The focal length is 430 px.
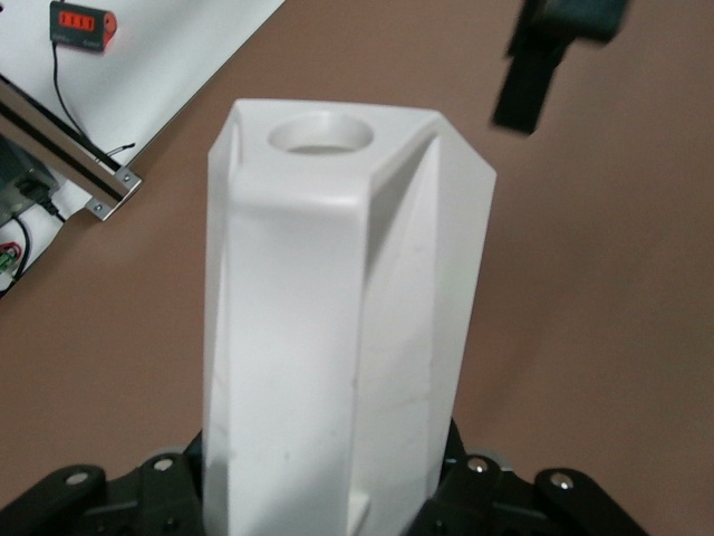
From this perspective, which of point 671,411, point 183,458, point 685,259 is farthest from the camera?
point 685,259

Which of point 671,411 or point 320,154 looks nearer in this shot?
point 320,154

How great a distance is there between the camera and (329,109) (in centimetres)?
9.3

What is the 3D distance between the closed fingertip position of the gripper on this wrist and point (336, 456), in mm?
83

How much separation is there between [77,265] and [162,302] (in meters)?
0.14

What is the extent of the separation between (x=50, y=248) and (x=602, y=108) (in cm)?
84.0

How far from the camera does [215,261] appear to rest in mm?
82

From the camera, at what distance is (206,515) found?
0.10 metres

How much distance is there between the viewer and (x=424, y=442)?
0.354ft

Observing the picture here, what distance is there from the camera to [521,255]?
603 millimetres

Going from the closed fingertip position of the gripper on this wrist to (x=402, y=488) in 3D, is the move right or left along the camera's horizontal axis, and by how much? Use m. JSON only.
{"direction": "right", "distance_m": 0.021}

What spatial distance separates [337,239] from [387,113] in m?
0.04

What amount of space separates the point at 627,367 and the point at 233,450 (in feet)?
2.02

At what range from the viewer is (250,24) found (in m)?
0.70

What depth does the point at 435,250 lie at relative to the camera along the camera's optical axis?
9.3 cm

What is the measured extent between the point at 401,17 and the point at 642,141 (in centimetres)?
42.1

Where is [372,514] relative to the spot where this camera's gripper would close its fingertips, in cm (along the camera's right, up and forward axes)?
(1.3, 0.6, -6.5)

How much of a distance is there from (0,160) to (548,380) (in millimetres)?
805

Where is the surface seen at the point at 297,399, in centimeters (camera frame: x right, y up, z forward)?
(-1.2, -2.4, 8.3)

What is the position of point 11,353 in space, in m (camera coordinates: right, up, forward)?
(-0.468, -0.108, 0.575)

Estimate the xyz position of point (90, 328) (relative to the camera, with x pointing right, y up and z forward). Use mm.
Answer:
(-366, -76, 583)

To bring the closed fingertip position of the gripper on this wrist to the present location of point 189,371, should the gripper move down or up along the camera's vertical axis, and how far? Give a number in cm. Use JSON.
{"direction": "down", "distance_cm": 6.8}

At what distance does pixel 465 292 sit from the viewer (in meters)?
0.11

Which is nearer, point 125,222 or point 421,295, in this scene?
point 421,295

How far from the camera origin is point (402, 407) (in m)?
0.10

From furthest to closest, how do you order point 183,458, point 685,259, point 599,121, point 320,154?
point 599,121
point 685,259
point 183,458
point 320,154

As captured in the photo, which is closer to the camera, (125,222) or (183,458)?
(183,458)
